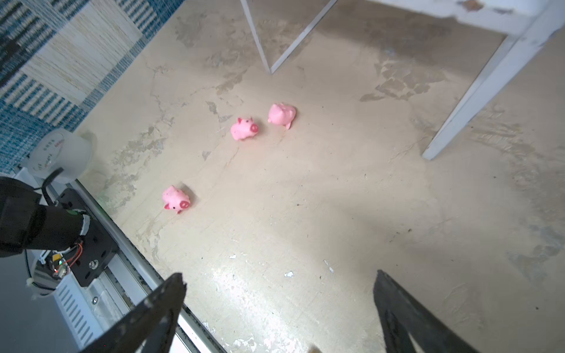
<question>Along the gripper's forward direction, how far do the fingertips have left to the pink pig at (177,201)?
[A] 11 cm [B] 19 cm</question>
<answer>B</answer>
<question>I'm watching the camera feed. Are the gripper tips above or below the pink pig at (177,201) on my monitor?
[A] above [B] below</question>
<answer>B</answer>
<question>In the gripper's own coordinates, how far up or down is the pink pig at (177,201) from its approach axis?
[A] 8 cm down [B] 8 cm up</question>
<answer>A</answer>
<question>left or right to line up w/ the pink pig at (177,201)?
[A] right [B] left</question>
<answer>B</answer>
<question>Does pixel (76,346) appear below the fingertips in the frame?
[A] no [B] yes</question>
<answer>B</answer>
